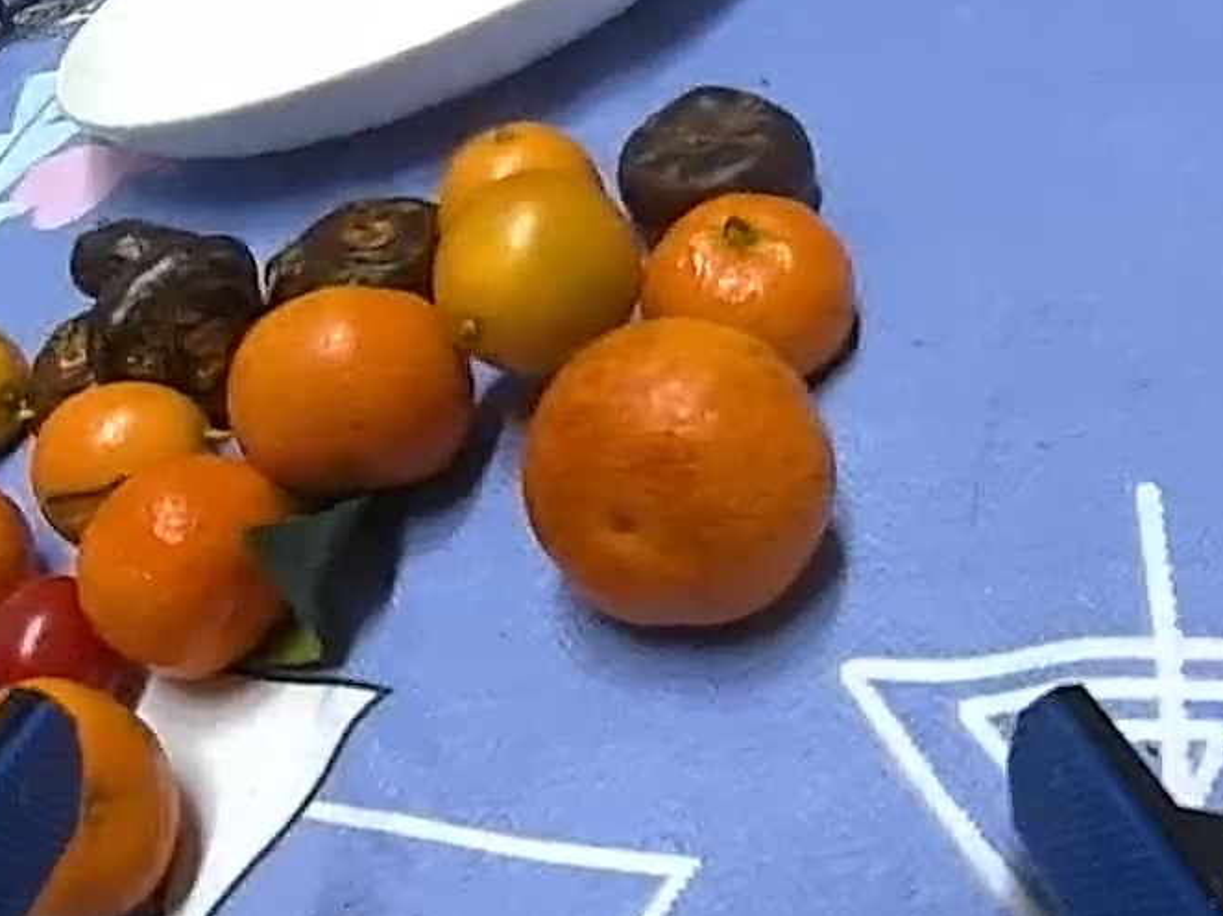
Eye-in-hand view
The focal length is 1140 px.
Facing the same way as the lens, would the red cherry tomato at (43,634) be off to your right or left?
Left.
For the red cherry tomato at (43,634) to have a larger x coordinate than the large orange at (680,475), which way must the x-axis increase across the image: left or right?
Left.
